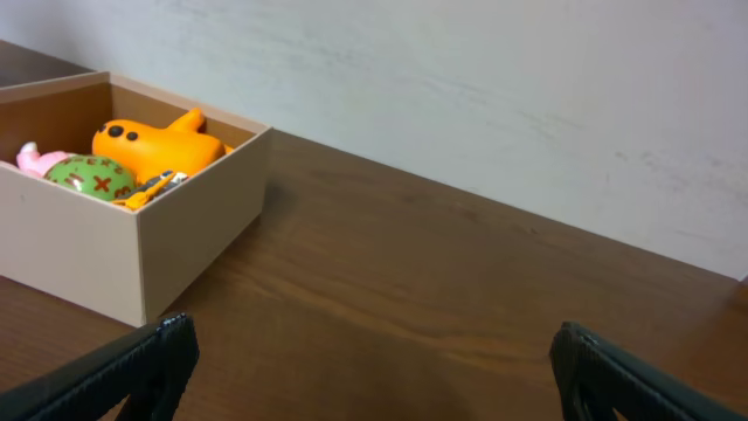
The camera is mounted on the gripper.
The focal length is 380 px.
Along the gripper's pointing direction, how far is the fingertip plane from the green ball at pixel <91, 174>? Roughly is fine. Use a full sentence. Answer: The forward offset of the green ball at pixel <91, 174> from the gripper's fingertips along the approach axis is 7 in.
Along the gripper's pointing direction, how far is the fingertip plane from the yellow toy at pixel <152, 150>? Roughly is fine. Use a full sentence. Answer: The forward offset of the yellow toy at pixel <152, 150> from the gripper's fingertips along the approach axis is 10 in.
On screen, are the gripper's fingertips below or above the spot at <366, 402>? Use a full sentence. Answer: In the 2D image, the gripper's fingertips are above the spot at <366, 402>.
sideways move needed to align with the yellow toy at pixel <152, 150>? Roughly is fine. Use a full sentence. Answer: The lateral offset of the yellow toy at pixel <152, 150> from the gripper fingertips is 8 in left.
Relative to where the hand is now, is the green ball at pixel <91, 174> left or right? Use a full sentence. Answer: The lateral correction needed for the green ball at pixel <91, 174> is to the left.
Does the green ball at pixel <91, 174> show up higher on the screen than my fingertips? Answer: Yes.
